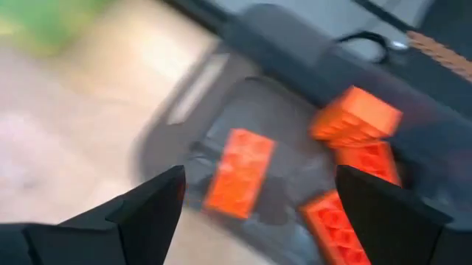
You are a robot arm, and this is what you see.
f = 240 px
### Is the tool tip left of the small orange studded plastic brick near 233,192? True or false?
False

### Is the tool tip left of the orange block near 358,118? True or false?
True

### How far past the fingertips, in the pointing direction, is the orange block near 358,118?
2.0 in.

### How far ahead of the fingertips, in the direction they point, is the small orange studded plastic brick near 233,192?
Around 0.8 in forward.

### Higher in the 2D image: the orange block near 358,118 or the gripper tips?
The orange block near 358,118 is higher in the 2D image.

